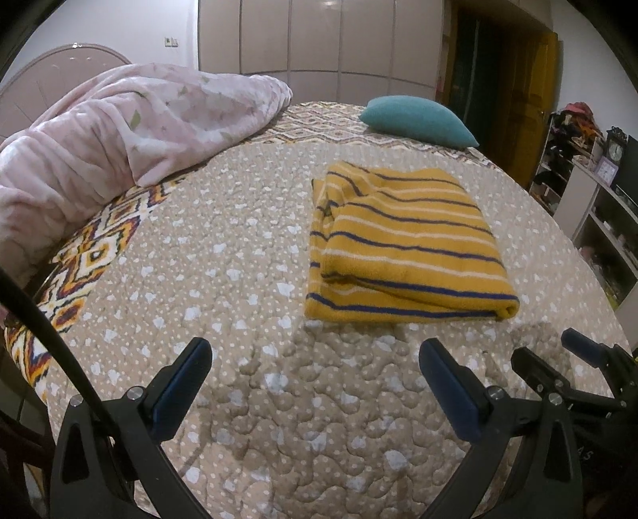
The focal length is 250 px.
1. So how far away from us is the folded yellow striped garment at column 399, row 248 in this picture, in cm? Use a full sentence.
The folded yellow striped garment at column 399, row 248 lies at roughly 21.2 cm from the camera.
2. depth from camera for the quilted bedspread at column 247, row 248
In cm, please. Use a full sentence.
The estimated depth of the quilted bedspread at column 247, row 248 from the camera is 27.7 cm.
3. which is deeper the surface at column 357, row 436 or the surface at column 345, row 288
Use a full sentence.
Seen from the camera, of the surface at column 357, row 436 and the surface at column 345, row 288 the further one is the surface at column 345, row 288.
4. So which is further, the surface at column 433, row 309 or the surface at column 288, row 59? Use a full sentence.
Of the two, the surface at column 433, row 309 and the surface at column 288, row 59, the farther is the surface at column 288, row 59.
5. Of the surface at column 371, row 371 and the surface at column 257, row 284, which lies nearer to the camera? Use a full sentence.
Checking the surface at column 371, row 371 against the surface at column 257, row 284, the one with less depth is the surface at column 371, row 371.
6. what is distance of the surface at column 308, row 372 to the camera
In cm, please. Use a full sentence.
The photo places the surface at column 308, row 372 at a depth of 17.2 cm.
